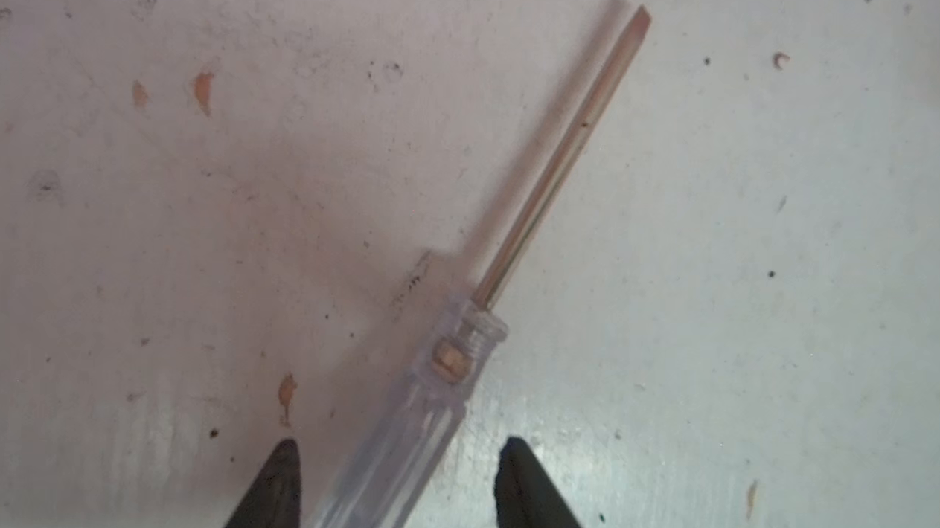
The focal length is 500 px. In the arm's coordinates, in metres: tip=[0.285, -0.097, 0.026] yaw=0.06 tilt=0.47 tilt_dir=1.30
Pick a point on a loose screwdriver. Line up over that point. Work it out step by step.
Loose screwdriver: at (458, 361)
Spot straight below the gripper: (377, 428)
Gap right in the image ≈ 0.019 m
Gap up in the image ≈ 0.013 m
Image right, in the arm's axes = (cos(yaw), sin(yaw)) = (cos(0.06), sin(0.06)) = (0.998, 0.060)
Image up, in the arm's axes = (-sin(yaw), cos(yaw)) = (-0.060, 0.998)
Move = gap right × image right + gap up × image up = 0.019 × (0.998, 0.060) + 0.013 × (-0.060, 0.998) = (0.018, 0.014) m
Target = tip + move = (0.285, -0.097) + (0.018, 0.014) = (0.303, -0.083) m
Distance to move = √(0.018² + 0.014²) = 0.023 m
Lined up already (within 0.02 m)? 0.023 ≥ 0.02, so no
